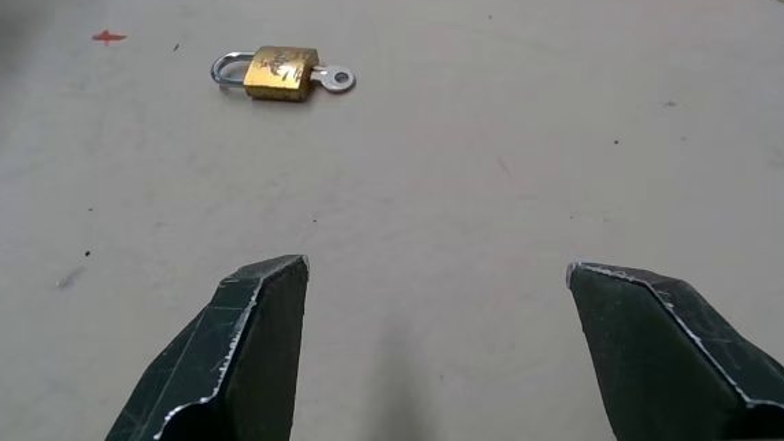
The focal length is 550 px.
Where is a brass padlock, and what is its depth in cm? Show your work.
Position in the image: (283, 73)
Edge pixels: (211, 73), (352, 73)
Size in pixels = 352 - 211 = 141 px
True size ≈ 5.8 cm
Depth = focal length × true size / size in pixels = 550 × 5.8 / 141 = 22.6 cm
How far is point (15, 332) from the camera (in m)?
0.163
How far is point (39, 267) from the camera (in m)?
0.176
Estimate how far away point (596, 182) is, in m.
0.181
